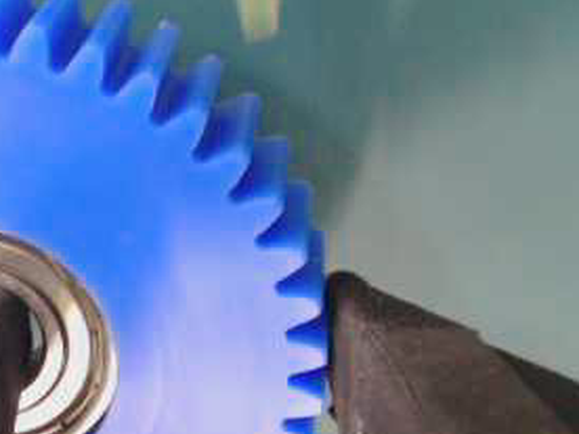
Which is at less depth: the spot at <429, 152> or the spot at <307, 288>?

The spot at <307, 288>.

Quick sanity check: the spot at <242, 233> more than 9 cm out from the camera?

Yep.

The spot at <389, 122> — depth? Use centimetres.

20.9 cm.

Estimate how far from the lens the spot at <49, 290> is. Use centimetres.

15.5 cm.

